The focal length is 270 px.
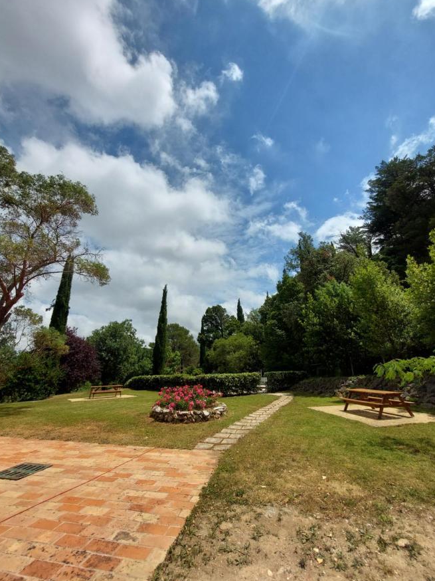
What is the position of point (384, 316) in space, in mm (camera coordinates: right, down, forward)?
(8570, 1334, 13583)

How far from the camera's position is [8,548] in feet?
7.68

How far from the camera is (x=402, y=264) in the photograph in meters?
23.3

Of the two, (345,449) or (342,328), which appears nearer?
(345,449)

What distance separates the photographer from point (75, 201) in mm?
14408

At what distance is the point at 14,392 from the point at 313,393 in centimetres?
1850

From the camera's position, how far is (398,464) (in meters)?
4.30

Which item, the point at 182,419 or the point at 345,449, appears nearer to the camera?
the point at 345,449

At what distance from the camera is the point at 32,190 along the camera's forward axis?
1352 centimetres

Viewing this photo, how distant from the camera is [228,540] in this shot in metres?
2.47

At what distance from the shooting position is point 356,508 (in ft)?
9.74

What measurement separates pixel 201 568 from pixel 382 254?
1128 inches

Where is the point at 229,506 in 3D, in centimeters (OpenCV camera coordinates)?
(14, 250, 305)

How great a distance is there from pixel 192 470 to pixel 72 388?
20.5m

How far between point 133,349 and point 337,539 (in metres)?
31.5

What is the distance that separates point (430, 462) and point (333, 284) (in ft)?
53.5

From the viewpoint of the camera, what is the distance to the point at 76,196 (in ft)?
46.8

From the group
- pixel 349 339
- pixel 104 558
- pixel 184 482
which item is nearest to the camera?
pixel 104 558

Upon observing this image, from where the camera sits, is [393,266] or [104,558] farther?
[393,266]

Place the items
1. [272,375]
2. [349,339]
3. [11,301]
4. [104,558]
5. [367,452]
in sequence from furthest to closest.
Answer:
[272,375] > [349,339] > [11,301] > [367,452] > [104,558]

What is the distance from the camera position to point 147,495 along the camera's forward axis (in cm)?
334

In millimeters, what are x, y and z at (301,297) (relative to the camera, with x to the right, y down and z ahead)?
(7765, 677, 24374)

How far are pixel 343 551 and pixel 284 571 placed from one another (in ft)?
2.02
